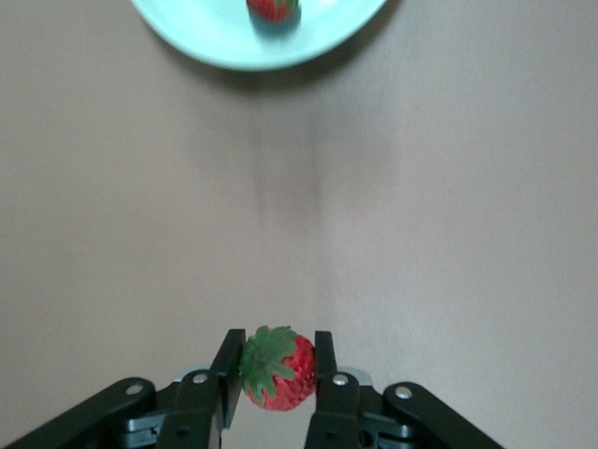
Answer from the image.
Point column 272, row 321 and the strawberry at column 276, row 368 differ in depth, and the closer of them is the strawberry at column 276, row 368.
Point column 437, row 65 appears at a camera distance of 23.4 cm.
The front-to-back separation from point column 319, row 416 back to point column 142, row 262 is 19.0 cm.
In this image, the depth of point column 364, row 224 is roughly 25.5 cm.
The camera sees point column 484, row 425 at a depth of 26.4 cm.
